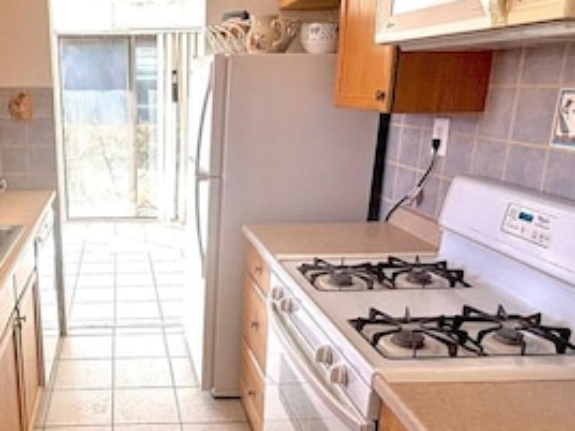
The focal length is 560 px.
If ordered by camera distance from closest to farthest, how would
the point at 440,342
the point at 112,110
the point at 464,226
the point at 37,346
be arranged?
the point at 440,342, the point at 464,226, the point at 37,346, the point at 112,110

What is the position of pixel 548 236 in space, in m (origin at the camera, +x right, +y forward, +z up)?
(0.58, 1.53, -0.06)

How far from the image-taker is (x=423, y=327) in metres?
1.40

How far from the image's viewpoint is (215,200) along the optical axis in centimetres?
234

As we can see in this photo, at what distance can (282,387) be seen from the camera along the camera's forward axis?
176 centimetres

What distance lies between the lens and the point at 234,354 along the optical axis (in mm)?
2552

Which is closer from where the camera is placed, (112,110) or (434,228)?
(434,228)

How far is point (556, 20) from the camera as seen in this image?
1.14 m

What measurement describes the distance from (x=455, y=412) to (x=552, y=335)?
0.40 metres

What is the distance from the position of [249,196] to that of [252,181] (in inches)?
2.5

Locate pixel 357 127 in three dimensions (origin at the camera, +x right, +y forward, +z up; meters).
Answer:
(0.25, 2.46, 0.35)

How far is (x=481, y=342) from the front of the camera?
53.5 inches

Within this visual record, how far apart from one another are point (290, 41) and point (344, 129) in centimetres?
53

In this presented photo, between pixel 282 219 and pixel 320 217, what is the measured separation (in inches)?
6.5

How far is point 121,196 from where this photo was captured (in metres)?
5.49

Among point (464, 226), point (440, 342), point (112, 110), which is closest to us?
point (440, 342)

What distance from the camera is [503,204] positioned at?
169cm

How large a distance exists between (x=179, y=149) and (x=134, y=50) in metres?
1.01

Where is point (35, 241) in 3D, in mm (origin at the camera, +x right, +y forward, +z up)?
(-1052, 2155, -107)

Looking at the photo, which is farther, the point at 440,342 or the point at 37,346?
the point at 37,346

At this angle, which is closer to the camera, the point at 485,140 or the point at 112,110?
the point at 485,140

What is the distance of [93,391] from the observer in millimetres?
2473

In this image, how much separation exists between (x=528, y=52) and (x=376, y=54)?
1.32 feet
